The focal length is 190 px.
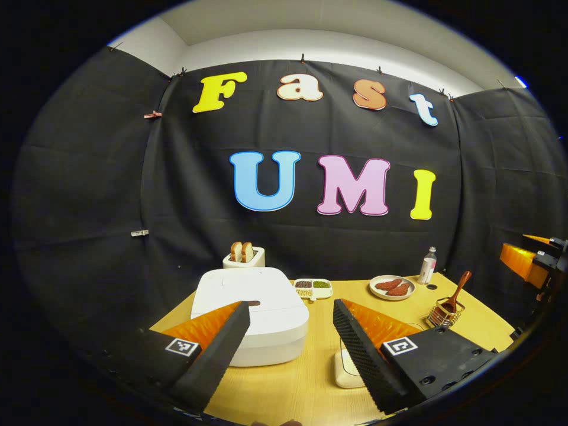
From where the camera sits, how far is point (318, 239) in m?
0.815

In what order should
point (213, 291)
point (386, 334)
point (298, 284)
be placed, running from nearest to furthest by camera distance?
point (386, 334) → point (213, 291) → point (298, 284)

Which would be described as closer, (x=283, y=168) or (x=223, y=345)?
(x=223, y=345)

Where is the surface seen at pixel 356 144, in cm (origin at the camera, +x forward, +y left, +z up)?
(79.6, -34.0, 36.9)

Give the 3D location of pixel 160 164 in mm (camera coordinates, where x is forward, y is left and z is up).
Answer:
(833, 663, 303)

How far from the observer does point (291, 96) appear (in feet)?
2.603

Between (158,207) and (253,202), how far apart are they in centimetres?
52.0

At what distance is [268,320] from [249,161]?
741mm

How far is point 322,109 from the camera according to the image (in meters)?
0.799

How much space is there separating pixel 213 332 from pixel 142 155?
1.076 meters

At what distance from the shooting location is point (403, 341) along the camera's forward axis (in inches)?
2.28

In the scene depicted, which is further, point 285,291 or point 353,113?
point 353,113

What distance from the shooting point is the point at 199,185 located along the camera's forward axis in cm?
84.6

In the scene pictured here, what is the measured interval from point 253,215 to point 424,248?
89.2 cm

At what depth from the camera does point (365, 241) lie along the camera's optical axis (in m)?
0.796

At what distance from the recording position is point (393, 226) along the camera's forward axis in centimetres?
78.5

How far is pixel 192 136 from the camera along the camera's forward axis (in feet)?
2.751

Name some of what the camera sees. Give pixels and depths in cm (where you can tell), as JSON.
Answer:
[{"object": "white rice cooker", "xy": [255, 313], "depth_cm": 30.0}, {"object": "counter", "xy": [291, 384]}, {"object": "wooden spoon", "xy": [456, 291]}]
